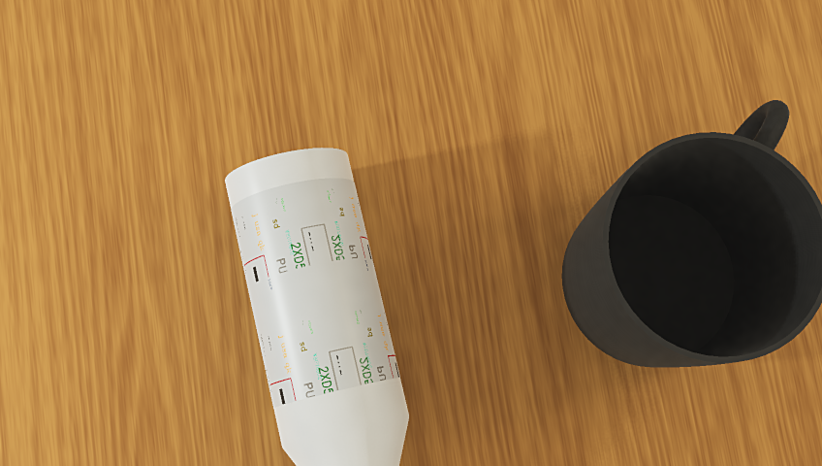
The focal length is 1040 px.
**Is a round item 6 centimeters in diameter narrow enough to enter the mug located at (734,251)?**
Yes.

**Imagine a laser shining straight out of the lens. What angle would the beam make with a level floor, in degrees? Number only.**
80

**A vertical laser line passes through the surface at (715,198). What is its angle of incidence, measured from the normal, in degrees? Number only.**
88

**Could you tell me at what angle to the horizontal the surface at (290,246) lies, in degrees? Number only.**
10

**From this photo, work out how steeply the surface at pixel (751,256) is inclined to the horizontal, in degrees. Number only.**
87

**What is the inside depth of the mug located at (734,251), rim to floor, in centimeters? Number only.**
10

